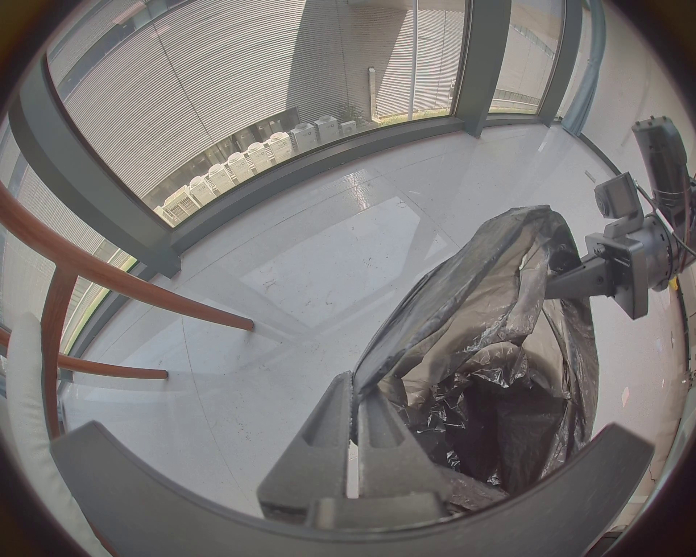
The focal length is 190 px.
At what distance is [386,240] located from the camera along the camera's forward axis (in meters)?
0.490

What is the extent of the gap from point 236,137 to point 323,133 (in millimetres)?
307

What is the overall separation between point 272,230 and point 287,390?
0.440 metres

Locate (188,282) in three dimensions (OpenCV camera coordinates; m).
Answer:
(-0.512, 0.007, 0.497)

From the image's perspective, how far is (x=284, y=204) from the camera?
0.584 metres

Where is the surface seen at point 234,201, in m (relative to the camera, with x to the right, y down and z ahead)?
(-0.376, -0.263, 0.544)

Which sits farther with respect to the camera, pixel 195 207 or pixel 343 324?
pixel 195 207

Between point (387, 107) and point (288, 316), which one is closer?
point (288, 316)

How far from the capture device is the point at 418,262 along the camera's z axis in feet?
1.500

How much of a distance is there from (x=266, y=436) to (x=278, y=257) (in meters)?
0.444

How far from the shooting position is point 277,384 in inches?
14.46

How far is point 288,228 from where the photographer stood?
1.763 feet

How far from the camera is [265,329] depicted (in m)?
0.421

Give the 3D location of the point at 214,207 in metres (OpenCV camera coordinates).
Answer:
(-0.461, -0.253, 0.548)

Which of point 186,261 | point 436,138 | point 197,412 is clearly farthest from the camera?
point 436,138

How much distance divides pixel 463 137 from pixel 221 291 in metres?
1.217

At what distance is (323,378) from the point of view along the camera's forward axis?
36.8 centimetres

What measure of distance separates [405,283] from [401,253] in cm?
8.3

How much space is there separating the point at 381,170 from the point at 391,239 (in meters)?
0.311

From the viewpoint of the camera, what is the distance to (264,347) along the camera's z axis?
0.403m

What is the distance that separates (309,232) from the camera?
524 millimetres

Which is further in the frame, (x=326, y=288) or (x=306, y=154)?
(x=306, y=154)

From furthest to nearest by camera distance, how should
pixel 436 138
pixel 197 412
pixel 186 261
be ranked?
pixel 436 138 → pixel 186 261 → pixel 197 412
